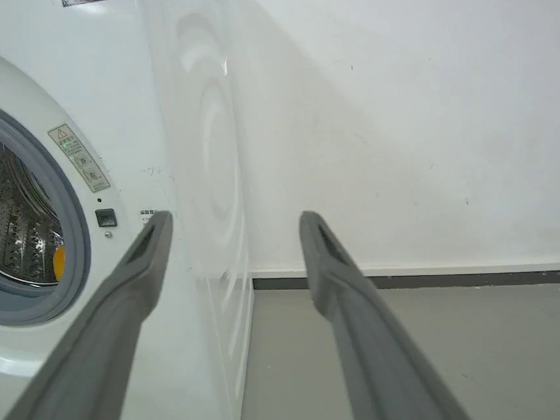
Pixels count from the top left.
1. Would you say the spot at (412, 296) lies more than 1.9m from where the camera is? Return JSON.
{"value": false}
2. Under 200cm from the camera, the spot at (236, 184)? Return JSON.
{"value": true}
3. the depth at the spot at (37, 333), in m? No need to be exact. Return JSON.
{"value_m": 0.43}
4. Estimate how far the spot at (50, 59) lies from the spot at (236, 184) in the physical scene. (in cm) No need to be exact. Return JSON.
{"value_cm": 50}
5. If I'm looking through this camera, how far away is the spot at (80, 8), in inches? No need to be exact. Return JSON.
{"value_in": 10}
